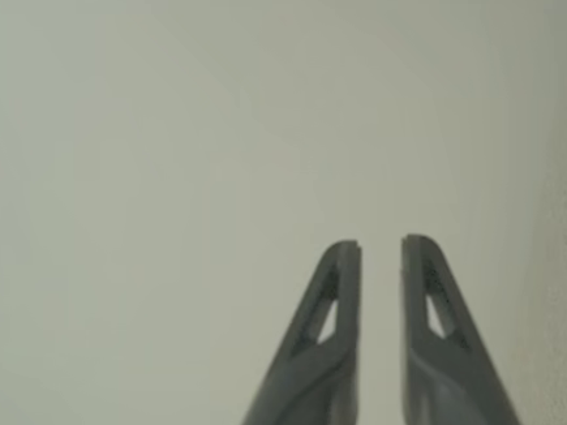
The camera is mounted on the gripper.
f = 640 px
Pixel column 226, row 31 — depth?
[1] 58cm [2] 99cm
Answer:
[1] 58cm
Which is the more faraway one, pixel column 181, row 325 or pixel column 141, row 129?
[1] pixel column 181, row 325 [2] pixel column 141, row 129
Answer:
[1] pixel column 181, row 325
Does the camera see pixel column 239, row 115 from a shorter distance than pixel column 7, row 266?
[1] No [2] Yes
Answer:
[2] Yes
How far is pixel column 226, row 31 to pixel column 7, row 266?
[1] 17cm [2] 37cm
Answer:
[2] 37cm
